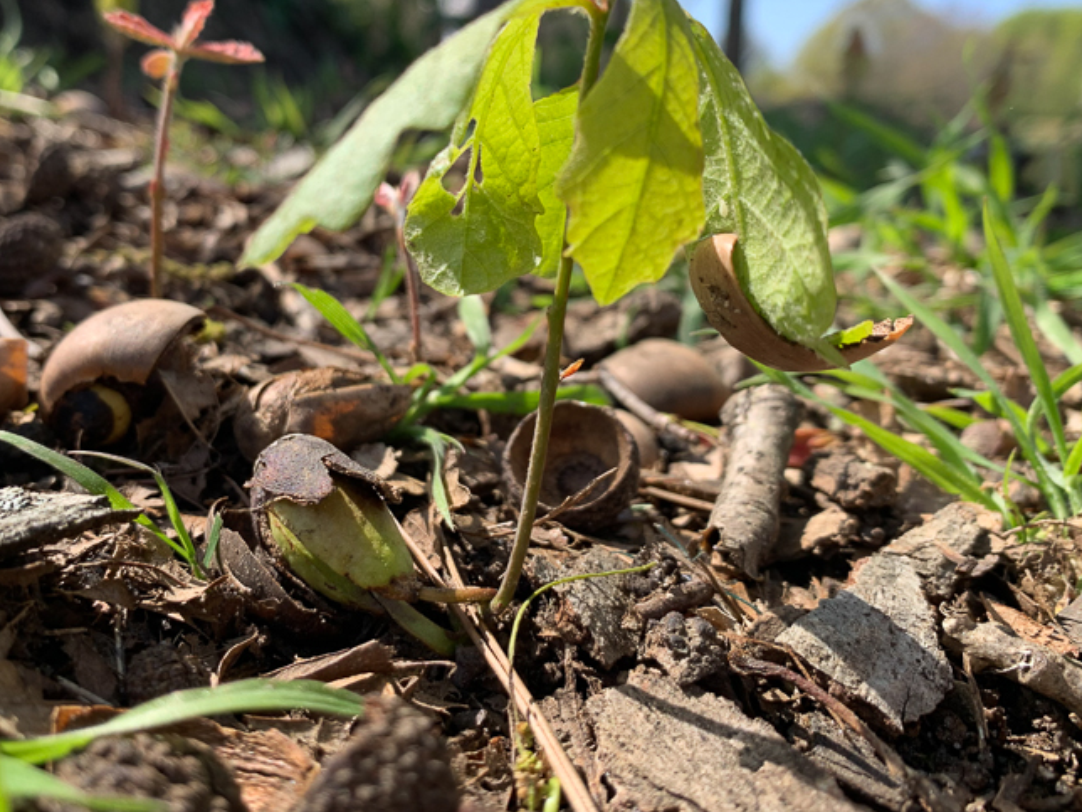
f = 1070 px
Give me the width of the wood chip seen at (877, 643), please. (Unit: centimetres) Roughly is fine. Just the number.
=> 2
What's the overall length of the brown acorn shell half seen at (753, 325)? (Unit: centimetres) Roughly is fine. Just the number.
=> 2
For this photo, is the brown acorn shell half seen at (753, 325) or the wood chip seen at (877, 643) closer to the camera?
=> brown acorn shell half
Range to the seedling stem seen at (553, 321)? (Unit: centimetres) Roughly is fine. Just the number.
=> 13
